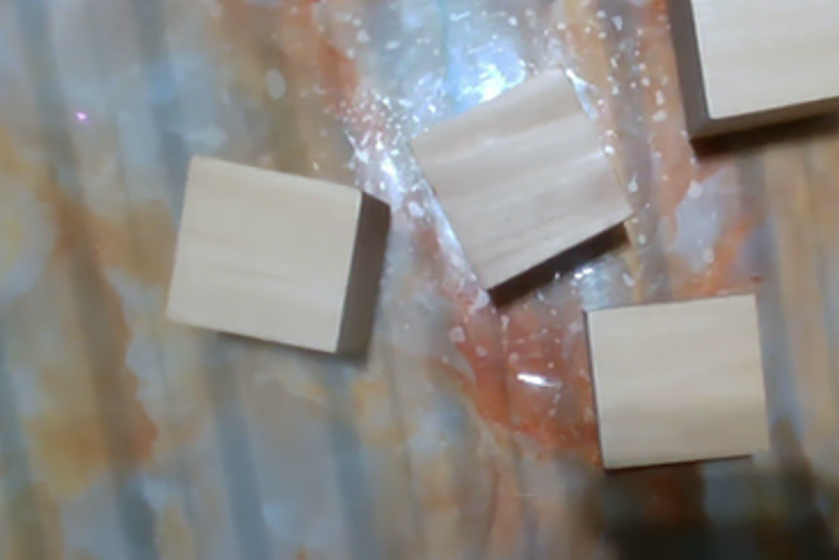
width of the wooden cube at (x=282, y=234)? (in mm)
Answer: It's about 72 millimeters across.
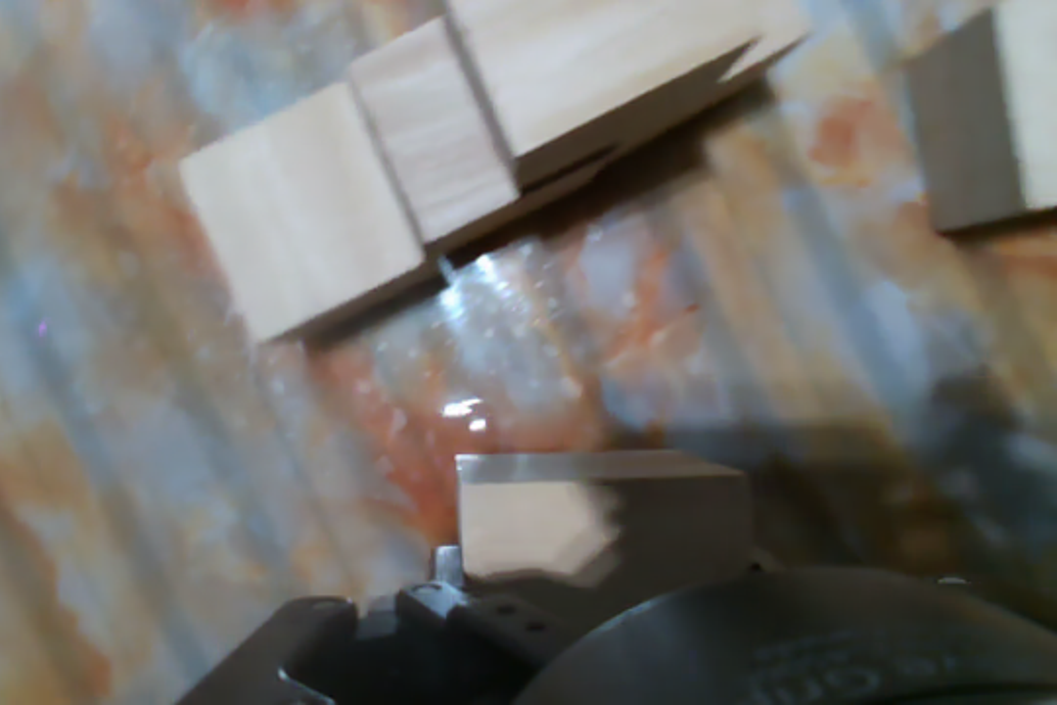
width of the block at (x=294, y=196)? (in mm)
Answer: It's about 58 millimeters across.
